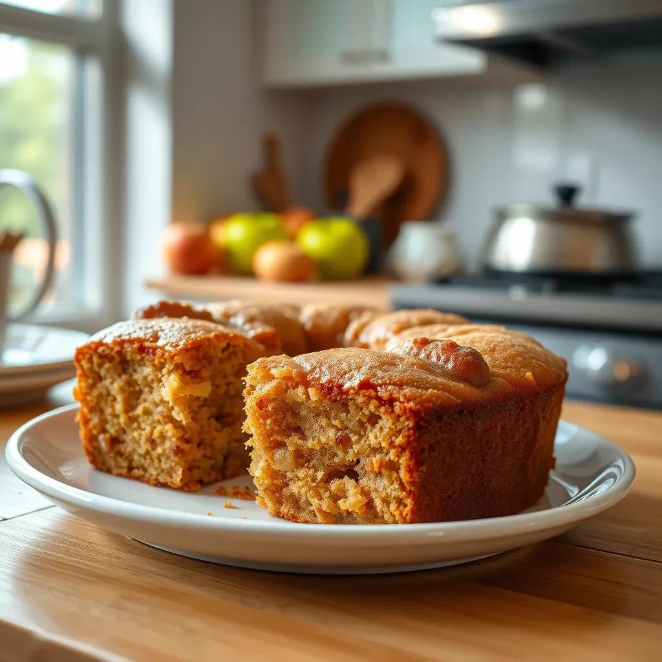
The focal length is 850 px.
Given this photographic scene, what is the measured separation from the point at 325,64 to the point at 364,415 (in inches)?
92.9

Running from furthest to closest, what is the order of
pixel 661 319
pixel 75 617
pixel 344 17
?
pixel 344 17
pixel 661 319
pixel 75 617

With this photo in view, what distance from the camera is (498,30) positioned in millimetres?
2277

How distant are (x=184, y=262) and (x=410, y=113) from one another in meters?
1.00

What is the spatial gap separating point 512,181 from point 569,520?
7.99 feet

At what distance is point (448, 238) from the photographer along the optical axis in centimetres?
271

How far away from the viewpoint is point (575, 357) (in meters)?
2.05

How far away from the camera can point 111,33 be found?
2830 mm

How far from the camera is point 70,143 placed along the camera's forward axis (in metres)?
2.81

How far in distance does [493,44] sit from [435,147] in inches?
22.0

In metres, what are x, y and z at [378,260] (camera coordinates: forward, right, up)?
(2.90, 0.16, 0.24)

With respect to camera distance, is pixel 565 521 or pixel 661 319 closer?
pixel 565 521

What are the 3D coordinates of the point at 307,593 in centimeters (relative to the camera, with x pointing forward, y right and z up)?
(60, -2, -19)

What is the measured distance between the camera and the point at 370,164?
3.03 meters

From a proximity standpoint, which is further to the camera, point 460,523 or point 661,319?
point 661,319

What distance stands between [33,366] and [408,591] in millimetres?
713

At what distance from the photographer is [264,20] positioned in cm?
299

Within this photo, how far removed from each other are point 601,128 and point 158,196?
1.47 metres

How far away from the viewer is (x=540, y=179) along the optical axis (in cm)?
288

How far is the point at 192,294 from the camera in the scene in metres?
2.58

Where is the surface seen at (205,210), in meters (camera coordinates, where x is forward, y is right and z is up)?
(2.94, -0.44, 0.42)

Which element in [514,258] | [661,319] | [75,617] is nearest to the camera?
[75,617]

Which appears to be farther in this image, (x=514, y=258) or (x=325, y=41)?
(x=325, y=41)
